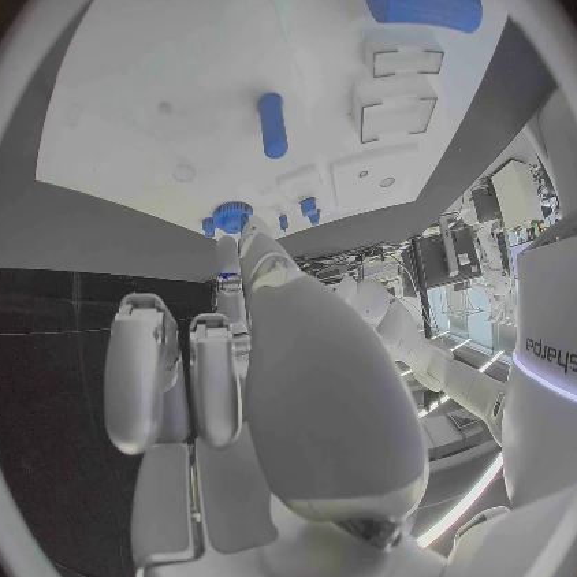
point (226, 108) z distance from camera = 11 cm.
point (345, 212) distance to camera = 33 cm.
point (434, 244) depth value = 110 cm.
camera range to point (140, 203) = 18 cm.
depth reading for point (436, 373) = 40 cm.
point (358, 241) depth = 54 cm.
